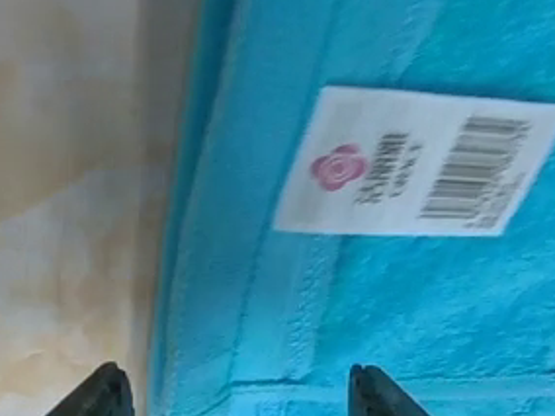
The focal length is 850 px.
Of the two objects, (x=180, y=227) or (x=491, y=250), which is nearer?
(x=180, y=227)

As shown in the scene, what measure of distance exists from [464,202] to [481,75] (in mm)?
27

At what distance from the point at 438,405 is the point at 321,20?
0.106 meters

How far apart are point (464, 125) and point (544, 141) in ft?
0.062

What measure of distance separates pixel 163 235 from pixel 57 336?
29 mm

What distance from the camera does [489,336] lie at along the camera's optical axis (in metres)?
0.187

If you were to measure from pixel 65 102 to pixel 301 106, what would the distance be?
0.038 meters

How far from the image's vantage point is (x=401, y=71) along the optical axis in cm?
13.6

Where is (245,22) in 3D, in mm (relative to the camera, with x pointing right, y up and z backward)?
(-5, 26, -122)

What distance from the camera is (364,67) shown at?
13.3 centimetres

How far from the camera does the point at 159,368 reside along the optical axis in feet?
0.523

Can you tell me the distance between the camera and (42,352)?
0.527 ft

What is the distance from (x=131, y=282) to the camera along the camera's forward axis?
0.159 meters

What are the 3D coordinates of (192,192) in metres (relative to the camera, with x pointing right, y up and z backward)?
(-0.014, 0.002, -0.138)

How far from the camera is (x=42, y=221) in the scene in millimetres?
146

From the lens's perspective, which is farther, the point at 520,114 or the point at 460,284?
the point at 460,284

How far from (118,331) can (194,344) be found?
0.056 feet

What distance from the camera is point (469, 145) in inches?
5.93

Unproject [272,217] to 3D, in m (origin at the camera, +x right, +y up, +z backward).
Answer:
(-0.001, -0.002, -0.146)

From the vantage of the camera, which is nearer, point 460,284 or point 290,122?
point 290,122

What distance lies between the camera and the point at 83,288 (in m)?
0.156
